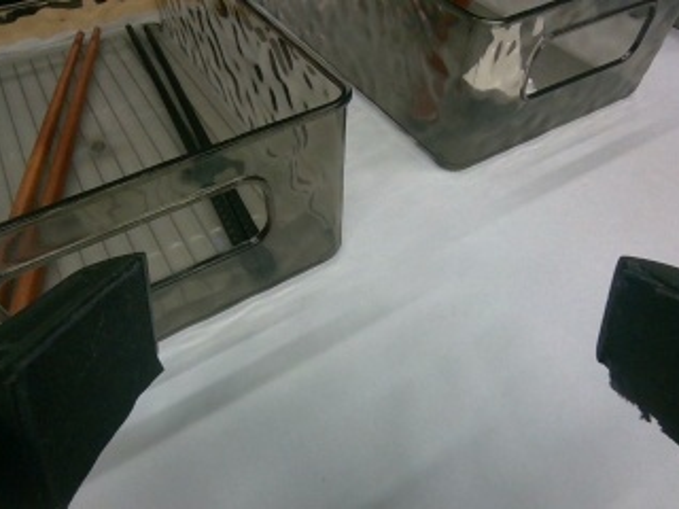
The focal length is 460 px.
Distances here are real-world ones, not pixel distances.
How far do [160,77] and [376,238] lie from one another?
181mm

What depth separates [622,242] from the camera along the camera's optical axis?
208 mm

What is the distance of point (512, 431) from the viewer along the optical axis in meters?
0.156

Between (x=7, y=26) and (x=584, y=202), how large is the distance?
0.360m

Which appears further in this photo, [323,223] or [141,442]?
[323,223]

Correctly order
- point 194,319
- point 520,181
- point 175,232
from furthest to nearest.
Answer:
point 520,181 → point 175,232 → point 194,319

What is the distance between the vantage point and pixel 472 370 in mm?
170

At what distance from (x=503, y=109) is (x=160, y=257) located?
17.2cm

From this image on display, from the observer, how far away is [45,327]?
62 millimetres

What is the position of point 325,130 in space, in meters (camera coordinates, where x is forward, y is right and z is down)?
(0.146, -0.004, -0.039)

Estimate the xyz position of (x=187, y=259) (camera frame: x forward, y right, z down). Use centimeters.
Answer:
(19.7, -6.5, 0.2)

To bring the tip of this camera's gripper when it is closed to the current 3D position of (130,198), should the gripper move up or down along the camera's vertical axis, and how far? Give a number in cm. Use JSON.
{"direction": "up", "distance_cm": 2.3}

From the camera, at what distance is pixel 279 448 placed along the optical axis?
0.498ft

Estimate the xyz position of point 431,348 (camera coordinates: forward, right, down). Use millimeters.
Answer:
(175, 35, 36)

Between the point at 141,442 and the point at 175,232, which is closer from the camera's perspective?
the point at 141,442

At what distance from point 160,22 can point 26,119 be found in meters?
0.125

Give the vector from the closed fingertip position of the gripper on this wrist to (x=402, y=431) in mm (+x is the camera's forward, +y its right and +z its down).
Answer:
(42, 13, 52)

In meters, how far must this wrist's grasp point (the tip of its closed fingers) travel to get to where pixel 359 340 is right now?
0.068

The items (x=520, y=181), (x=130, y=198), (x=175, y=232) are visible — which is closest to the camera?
(x=130, y=198)

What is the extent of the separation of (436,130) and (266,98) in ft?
0.279

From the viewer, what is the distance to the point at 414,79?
0.747 ft

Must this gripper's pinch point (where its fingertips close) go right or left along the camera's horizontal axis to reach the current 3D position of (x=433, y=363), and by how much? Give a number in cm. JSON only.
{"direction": "right", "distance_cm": 2.7}

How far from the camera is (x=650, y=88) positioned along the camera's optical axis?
0.288 meters

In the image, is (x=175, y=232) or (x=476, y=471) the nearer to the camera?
(x=476, y=471)

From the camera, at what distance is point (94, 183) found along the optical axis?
22.7 centimetres

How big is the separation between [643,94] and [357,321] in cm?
24.1

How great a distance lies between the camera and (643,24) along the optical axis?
235 mm
